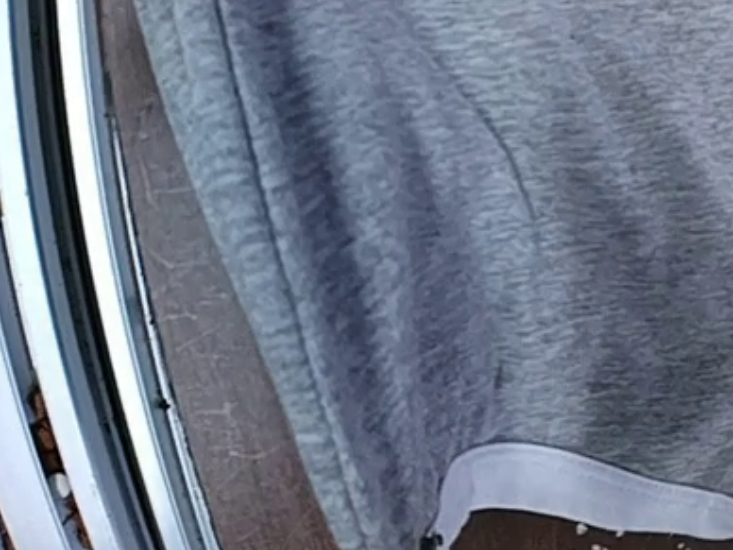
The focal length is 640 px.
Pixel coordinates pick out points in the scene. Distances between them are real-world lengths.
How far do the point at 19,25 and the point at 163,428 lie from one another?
11.7 centimetres

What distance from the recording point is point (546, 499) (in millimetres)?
162

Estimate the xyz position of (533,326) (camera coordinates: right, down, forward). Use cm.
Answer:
(3.8, 1.2, 14.4)

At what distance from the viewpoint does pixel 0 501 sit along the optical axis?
0.553ft

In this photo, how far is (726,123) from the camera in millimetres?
135

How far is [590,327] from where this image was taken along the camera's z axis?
0.14m

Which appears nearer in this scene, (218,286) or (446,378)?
(446,378)

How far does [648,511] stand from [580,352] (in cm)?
5.6

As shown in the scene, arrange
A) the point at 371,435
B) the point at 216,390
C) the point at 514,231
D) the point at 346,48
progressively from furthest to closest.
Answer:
1. the point at 216,390
2. the point at 514,231
3. the point at 346,48
4. the point at 371,435

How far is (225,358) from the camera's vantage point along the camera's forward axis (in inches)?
6.33

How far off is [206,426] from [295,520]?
3.6cm

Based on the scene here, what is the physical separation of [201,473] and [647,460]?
0.391 feet

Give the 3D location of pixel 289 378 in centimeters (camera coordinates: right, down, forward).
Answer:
(-1.1, 1.5, 8.9)

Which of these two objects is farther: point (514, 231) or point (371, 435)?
point (514, 231)

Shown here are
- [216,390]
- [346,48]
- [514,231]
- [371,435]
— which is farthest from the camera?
[216,390]

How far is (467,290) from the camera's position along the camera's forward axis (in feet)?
0.44

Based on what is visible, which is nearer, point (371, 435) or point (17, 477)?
point (371, 435)

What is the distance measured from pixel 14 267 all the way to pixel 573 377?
0.15 metres

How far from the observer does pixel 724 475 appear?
152mm

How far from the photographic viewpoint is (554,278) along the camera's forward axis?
14.2 cm

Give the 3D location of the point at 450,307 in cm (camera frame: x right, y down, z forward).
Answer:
(1.7, 0.7, 13.1)

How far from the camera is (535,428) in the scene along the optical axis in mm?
151
